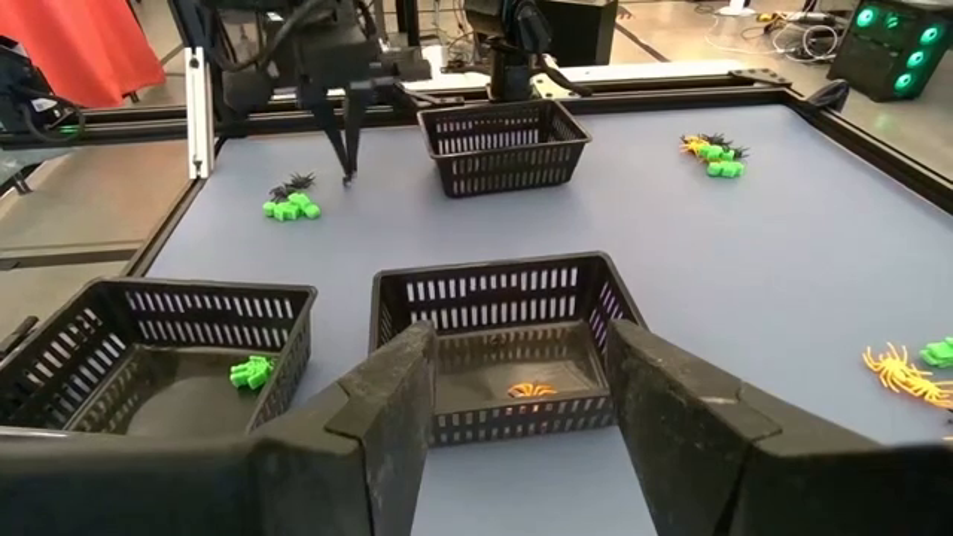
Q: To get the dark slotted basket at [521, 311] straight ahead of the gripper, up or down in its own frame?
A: Go down.
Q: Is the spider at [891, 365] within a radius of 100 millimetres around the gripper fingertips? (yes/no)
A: no
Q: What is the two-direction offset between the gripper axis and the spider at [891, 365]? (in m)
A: Go 0.254 metres right and 0.110 metres down.
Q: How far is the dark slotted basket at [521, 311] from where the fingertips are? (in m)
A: Distance is 0.228 metres.
